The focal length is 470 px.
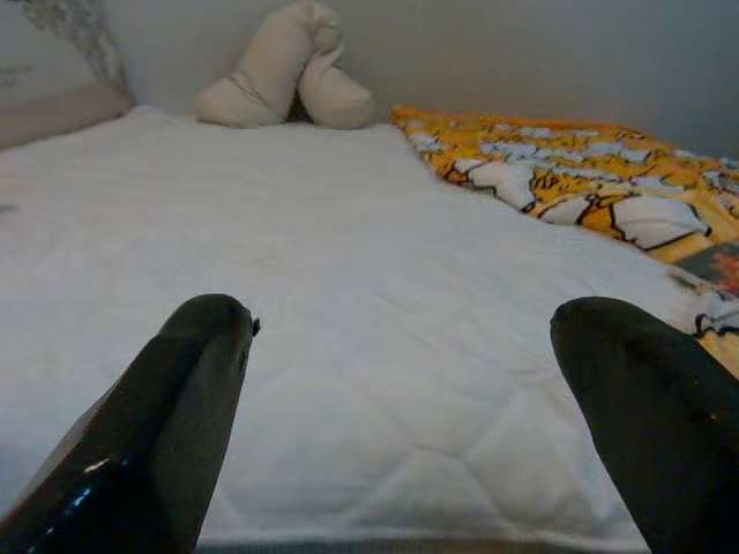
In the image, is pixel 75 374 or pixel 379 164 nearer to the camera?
pixel 75 374

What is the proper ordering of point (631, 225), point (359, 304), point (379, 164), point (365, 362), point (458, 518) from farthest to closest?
point (379, 164), point (631, 225), point (359, 304), point (365, 362), point (458, 518)

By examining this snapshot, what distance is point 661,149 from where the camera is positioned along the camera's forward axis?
3.750 ft

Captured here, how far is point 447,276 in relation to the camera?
0.504m

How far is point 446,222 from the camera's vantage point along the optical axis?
649 mm

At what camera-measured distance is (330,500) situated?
295 millimetres

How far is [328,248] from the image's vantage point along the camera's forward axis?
550 mm

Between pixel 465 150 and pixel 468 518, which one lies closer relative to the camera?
pixel 468 518

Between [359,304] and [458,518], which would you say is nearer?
[458,518]

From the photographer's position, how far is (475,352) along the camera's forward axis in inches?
15.32

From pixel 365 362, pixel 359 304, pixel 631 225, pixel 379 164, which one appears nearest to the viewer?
pixel 365 362

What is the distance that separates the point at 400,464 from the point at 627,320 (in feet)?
0.854

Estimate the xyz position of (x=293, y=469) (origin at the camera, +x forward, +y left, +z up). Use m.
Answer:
(0.303, 0.049, -0.127)

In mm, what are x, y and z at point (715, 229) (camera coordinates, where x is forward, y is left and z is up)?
(567, -422, 54)

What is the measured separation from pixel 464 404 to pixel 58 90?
3.576ft

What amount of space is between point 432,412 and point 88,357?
0.264 meters

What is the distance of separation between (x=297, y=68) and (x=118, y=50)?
49.2cm

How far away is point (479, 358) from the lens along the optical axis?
38.4 cm

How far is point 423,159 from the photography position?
3.089 feet

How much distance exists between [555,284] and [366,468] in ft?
0.988

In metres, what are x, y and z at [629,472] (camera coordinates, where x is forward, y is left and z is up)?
(0.078, -0.044, -0.034)

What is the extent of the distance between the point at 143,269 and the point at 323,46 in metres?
0.896

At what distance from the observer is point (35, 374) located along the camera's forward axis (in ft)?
1.113
